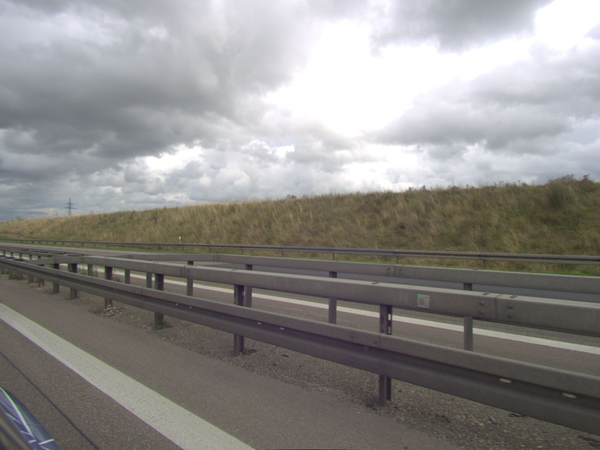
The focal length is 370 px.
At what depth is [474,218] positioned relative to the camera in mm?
25946

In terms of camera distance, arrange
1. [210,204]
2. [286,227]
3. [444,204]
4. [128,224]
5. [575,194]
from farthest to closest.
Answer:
[128,224], [210,204], [286,227], [444,204], [575,194]

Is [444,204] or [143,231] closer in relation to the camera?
[444,204]

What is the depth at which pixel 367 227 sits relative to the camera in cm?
3075

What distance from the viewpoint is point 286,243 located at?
34010 millimetres

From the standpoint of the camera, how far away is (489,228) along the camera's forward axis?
958 inches

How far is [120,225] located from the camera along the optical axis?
214 feet

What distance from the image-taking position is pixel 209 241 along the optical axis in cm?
4203

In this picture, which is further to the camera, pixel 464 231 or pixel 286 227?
pixel 286 227

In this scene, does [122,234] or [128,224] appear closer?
[122,234]

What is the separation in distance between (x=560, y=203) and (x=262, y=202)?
3129 centimetres

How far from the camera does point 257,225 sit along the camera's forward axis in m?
40.3

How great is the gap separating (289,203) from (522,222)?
24.1 m

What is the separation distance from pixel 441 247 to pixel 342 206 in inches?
497

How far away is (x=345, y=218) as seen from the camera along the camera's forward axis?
33.9 meters

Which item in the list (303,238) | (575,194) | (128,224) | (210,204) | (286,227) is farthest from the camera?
(128,224)

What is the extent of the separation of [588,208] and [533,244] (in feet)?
15.5

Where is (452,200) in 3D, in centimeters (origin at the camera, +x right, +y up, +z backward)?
(1211, 188, -2925)

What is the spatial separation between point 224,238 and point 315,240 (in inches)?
494

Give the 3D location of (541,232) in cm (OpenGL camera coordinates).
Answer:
(1465, -44, -2220)

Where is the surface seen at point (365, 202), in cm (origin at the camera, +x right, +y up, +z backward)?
(615, 203, -3506)

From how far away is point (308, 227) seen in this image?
3495 centimetres

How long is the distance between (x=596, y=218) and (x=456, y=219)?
8017mm
